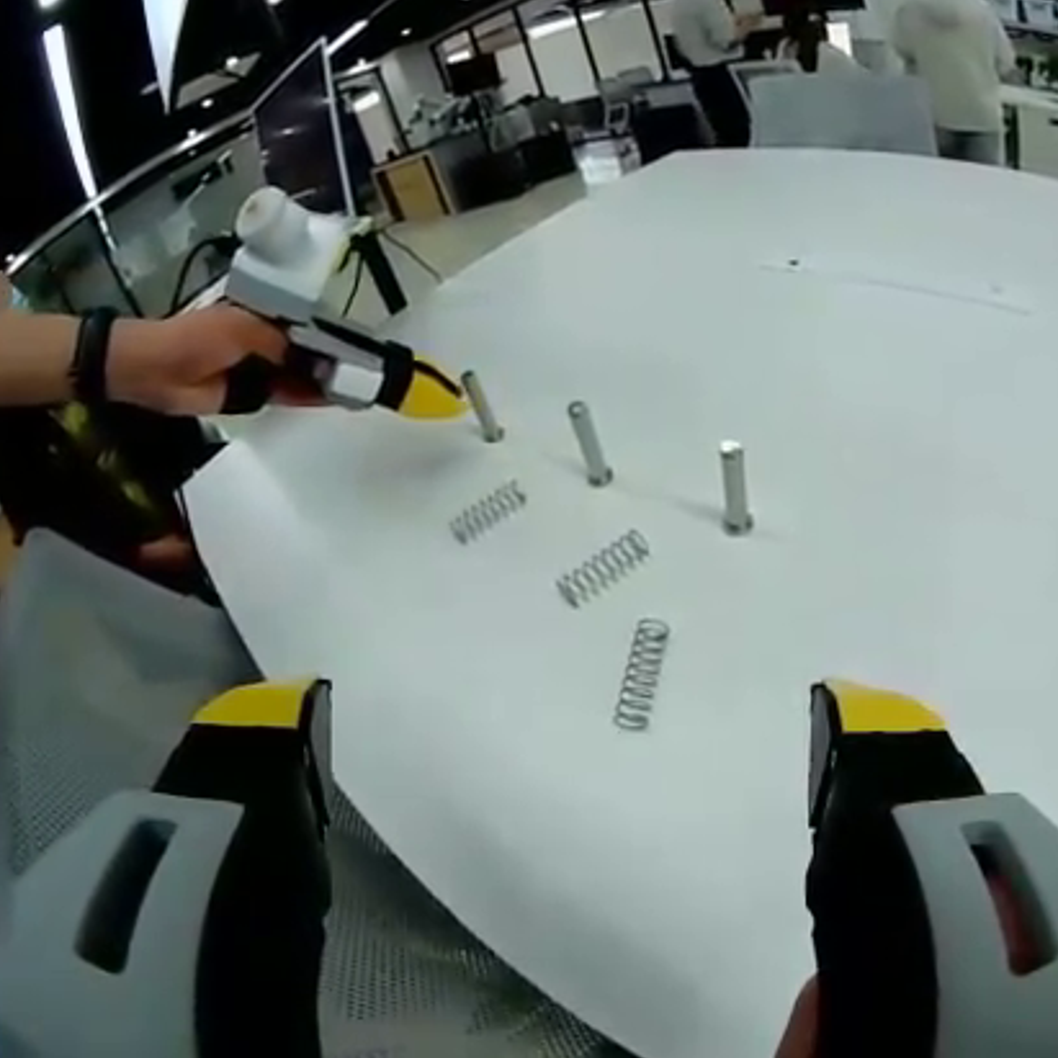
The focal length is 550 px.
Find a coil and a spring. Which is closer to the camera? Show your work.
Coil: at (505, 500), depth ≈ 36.0 cm
Spring: at (608, 565), depth ≈ 29.5 cm
Compare the depths: 29.5 < 36.0
Closer to the camera: spring
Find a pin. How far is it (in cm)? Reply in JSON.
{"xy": [598, 467], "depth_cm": 33.8}
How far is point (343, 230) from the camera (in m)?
0.305
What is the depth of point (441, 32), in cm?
484.8
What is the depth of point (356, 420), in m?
0.516
